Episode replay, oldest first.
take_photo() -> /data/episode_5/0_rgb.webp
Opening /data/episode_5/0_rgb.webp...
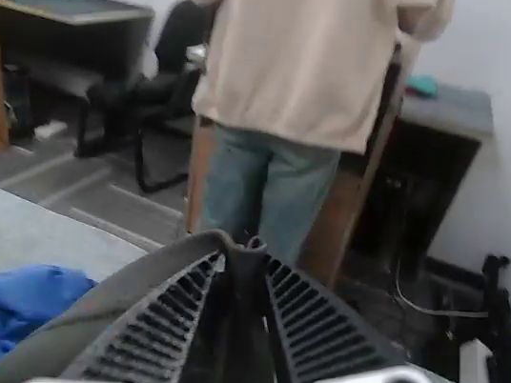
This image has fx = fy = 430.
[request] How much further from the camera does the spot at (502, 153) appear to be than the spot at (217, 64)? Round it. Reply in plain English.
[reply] Something like 2 ft.
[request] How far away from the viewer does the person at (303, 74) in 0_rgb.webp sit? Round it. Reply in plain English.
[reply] The camera is 3 ft from the person at (303, 74) in 0_rgb.webp.
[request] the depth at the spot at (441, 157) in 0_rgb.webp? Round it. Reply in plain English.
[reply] That's 5 ft.
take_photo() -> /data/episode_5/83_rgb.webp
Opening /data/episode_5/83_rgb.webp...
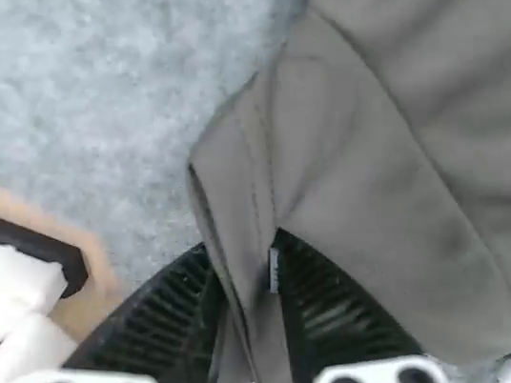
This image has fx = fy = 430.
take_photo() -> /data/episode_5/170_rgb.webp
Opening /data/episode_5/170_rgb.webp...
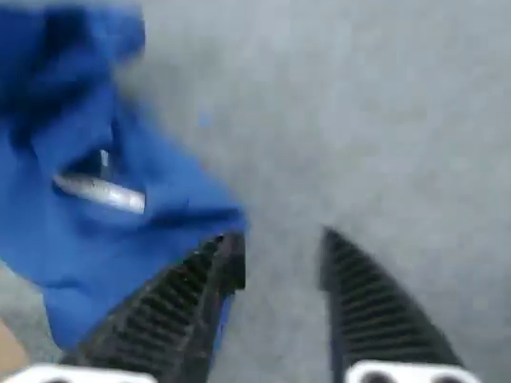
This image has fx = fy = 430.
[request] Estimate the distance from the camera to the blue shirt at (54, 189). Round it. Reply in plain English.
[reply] Depth: 1 ft.
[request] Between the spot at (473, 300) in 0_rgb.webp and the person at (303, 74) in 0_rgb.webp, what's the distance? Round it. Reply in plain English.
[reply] Around 4 ft.
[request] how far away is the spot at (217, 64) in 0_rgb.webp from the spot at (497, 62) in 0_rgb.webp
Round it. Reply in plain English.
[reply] ~4 ft
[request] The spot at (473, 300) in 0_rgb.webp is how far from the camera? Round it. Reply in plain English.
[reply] 5 ft, roughly.
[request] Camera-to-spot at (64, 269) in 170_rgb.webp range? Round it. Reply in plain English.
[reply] I'd estimate 1 ft.
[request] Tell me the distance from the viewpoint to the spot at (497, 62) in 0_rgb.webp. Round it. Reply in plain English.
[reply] The spot at (497, 62) in 0_rgb.webp sits about 5 ft away.
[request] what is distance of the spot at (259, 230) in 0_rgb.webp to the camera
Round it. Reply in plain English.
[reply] Estimated at 3 ft.
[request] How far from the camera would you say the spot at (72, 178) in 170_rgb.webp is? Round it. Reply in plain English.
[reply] Maybe 1 ft.
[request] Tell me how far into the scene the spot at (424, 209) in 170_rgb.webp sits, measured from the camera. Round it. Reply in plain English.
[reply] Somewhere near 1 ft.
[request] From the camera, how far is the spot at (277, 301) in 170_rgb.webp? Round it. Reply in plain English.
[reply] That's 1 ft.
